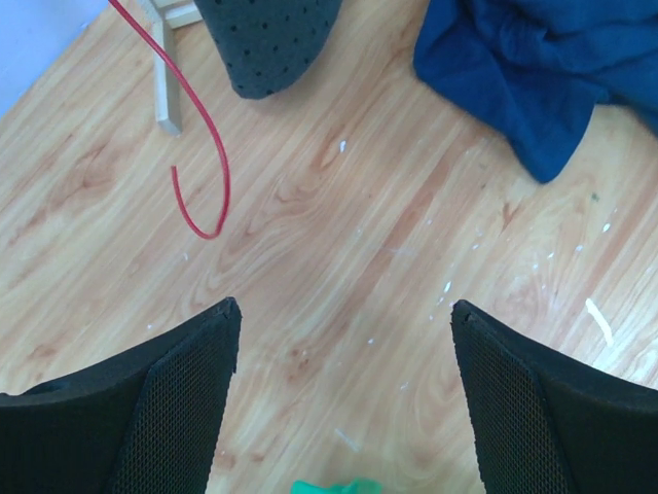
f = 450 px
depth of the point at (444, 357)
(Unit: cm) 31.4 centimetres
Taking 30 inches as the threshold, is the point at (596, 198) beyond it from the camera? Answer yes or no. No
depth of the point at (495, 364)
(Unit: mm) 105 millimetres
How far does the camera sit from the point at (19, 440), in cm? 5.2 centimetres
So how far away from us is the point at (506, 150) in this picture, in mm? 358 millimetres
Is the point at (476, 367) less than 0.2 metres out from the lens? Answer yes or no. Yes
